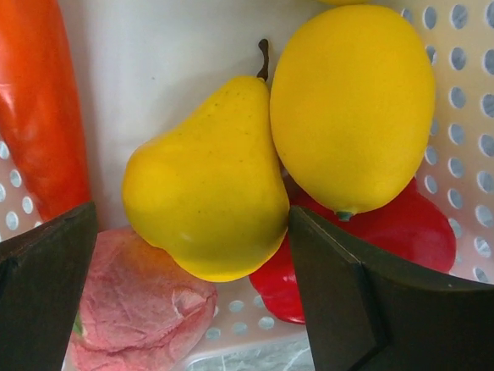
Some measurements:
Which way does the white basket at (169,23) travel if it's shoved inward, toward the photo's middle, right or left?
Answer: right
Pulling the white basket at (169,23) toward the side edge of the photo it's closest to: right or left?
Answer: left
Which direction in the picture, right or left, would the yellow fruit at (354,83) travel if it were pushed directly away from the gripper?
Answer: right
